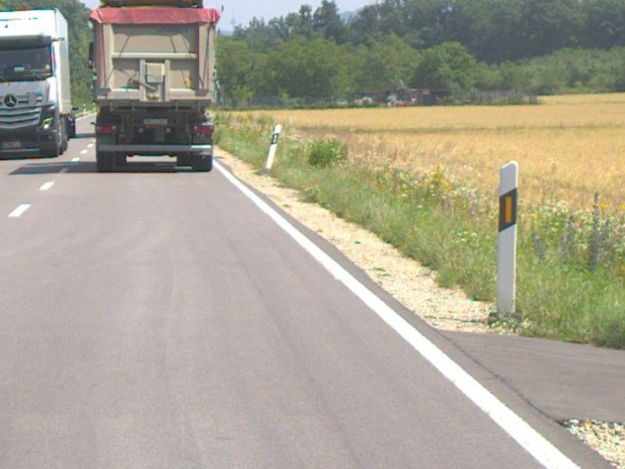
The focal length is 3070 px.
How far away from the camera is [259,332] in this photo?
19.9 metres

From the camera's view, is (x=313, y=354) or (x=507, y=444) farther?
(x=313, y=354)

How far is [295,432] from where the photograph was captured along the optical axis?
46.0 ft

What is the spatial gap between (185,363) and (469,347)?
197 cm

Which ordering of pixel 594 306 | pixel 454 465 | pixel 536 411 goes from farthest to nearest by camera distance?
pixel 594 306, pixel 536 411, pixel 454 465

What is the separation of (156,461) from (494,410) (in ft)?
8.73

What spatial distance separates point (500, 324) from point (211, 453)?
8.12m

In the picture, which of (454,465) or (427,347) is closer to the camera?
(454,465)

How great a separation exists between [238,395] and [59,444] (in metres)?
2.54

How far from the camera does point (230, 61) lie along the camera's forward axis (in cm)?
6230

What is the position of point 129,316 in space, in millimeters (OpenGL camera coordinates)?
(-1259, -557, -21202)

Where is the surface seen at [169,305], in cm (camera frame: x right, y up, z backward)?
(-104, -51, -2225)

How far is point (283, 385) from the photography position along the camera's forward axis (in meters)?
16.5

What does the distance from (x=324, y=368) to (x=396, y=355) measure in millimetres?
934

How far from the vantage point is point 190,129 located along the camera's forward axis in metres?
63.2

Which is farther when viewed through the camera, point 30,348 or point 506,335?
point 506,335

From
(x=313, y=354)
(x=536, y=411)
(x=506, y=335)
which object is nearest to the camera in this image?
(x=536, y=411)

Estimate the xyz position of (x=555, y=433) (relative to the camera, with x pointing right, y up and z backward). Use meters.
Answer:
(1.10, -0.90, -14.07)

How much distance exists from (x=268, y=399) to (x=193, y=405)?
0.51 m

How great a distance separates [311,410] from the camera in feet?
49.4

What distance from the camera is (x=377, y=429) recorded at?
14.2 metres

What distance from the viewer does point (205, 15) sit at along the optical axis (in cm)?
6275

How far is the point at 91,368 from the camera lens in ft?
56.7
